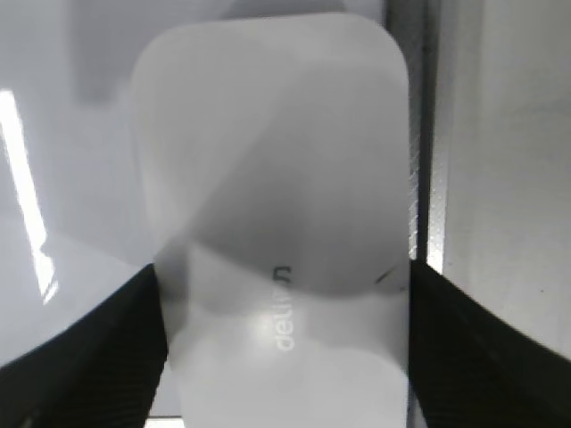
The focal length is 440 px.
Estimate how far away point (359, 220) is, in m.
0.098
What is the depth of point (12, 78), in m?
0.123
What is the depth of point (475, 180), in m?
0.135
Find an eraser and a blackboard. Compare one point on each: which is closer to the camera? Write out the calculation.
Eraser: at (277, 224), depth ≈ 9.9 cm
Blackboard: at (62, 134), depth ≈ 12.7 cm
Comparison: 9.9 < 12.7
Answer: eraser
